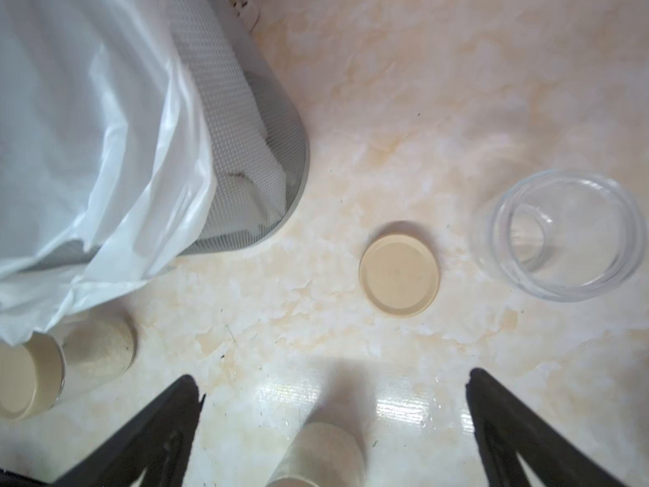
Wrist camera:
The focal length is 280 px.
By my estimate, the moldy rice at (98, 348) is 0.345 meters from the camera.
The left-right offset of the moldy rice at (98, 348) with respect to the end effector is 0.295 meters to the left.
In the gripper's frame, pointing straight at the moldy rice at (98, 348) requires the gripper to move down.
